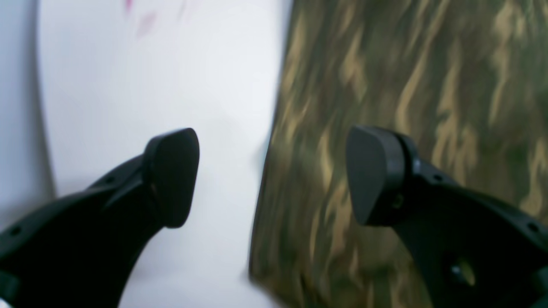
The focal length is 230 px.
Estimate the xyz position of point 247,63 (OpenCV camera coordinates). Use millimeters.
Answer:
(-34, -100, 251)

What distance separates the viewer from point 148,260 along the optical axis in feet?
0.864

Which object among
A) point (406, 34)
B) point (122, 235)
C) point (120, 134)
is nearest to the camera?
point (122, 235)

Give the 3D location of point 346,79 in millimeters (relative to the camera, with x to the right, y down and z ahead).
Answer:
(61, -70, 211)

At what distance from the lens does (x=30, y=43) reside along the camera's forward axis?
0.331 metres

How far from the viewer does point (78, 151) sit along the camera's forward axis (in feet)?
0.961

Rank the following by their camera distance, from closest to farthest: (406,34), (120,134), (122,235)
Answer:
(122,235)
(406,34)
(120,134)

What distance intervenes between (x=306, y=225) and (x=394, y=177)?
178 mm

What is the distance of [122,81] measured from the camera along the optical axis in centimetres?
29.0

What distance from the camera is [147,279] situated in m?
0.261

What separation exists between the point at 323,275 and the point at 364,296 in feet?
0.129

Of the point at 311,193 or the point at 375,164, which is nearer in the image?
the point at 375,164

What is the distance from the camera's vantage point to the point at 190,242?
26.0 cm

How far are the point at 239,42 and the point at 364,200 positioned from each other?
0.235 metres

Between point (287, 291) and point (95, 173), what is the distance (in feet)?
0.871

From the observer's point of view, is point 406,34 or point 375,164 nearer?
point 375,164

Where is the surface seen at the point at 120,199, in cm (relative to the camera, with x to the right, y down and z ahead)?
(-4.3, 1.2, 6.3)

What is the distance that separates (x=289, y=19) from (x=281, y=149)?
13.4 cm

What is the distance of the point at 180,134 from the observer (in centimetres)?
8.7

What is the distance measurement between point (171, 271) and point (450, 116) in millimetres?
315

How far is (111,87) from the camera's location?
0.293 metres

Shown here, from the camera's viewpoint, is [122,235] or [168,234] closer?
[122,235]

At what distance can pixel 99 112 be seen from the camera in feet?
0.968
